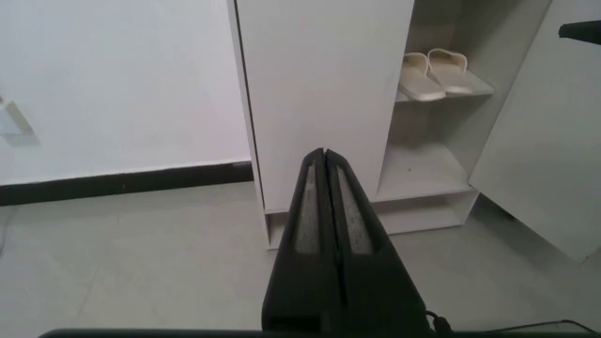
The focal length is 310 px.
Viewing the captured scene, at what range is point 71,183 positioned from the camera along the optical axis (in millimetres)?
957

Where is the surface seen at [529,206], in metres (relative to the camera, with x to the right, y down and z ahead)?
(0.501, 0.075, 0.666)

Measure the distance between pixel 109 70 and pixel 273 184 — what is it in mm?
522

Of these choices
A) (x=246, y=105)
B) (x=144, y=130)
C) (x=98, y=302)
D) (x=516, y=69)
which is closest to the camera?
(x=246, y=105)

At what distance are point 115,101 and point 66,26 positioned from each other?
0.194 meters

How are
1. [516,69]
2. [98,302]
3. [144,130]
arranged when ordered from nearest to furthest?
[516,69]
[98,302]
[144,130]

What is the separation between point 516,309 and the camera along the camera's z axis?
723 millimetres

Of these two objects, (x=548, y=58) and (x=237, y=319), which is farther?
(x=237, y=319)

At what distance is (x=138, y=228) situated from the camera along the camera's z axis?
90.8cm

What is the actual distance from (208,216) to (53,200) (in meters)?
0.521

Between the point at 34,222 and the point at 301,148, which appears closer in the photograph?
the point at 301,148

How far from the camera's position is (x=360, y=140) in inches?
25.08

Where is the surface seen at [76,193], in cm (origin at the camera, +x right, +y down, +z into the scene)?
(-71.8, 7.1, 98.3)

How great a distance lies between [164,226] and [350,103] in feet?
2.184

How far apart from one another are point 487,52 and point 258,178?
60.4 cm

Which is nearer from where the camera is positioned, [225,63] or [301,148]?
[301,148]

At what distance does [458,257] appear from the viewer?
0.824 m

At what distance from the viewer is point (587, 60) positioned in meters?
0.505

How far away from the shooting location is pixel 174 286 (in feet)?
2.556

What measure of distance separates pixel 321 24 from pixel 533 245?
840 millimetres

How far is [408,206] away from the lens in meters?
0.904

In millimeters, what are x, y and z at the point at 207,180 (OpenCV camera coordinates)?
(-306, 29, 1018)

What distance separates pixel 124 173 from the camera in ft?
3.163
